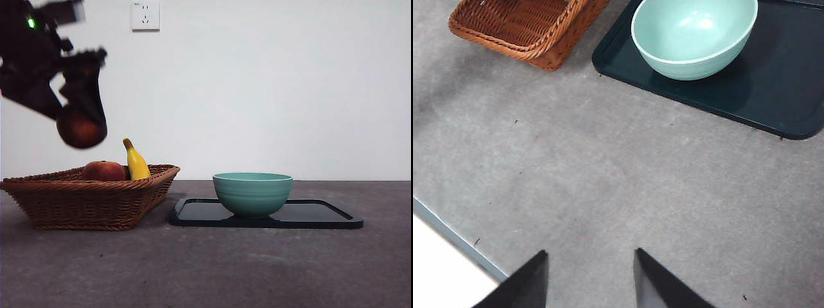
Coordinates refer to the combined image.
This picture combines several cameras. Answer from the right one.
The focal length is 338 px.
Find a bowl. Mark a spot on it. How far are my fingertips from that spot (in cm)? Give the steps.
Where the fingertips would meet: at (592, 260), depth ≈ 12.3 cm
Bowl: at (692, 34), depth ≈ 38.7 cm
Ahead = object depth − fingertip depth = 38.7 − 12.3 = 26.4 cm
Right of the fingertips ≈ 11.6 cm
Down from the fingertips ≈ -19.4 cm
Distance = √(ahead² + right² + down²) = √(26.4² + 11.6² + (-19.4)²) = 34.8 cm
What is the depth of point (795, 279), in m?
0.267
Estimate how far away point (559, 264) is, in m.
0.337
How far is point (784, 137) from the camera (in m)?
0.314
